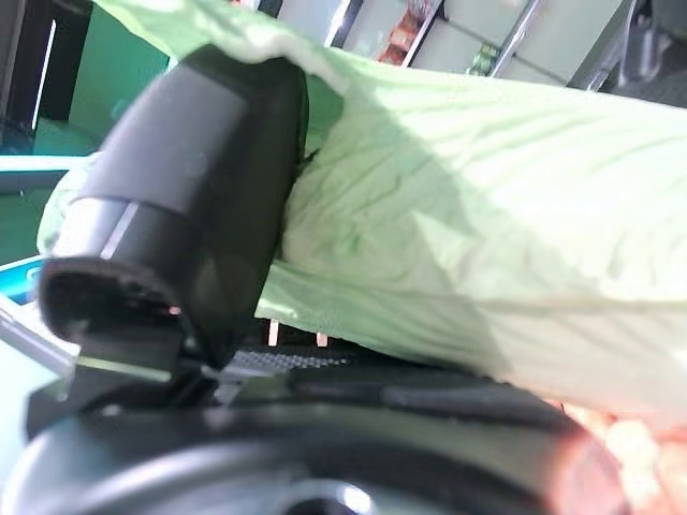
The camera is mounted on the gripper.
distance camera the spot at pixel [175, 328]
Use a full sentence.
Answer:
In this image, the depth of the spot at pixel [175, 328] is roughly 5.8 centimeters.
